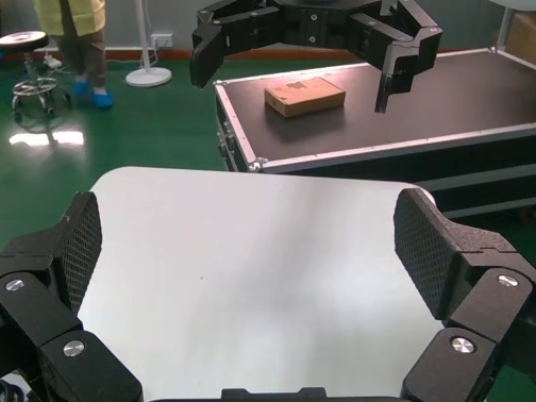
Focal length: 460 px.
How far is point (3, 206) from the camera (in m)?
2.141
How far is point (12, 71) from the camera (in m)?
3.580
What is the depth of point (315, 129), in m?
1.516
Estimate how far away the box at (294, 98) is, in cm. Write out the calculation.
True span ≈ 26.2 cm
Opposite edges: (268, 104), (340, 89)
Span in the image = sqrt((340 - 268)^2 + (104 - 89)^2) = 74 px
Distance from the camera = focal length * true span / span in the image = 460 * 26.2 / 74 = 162.9 cm
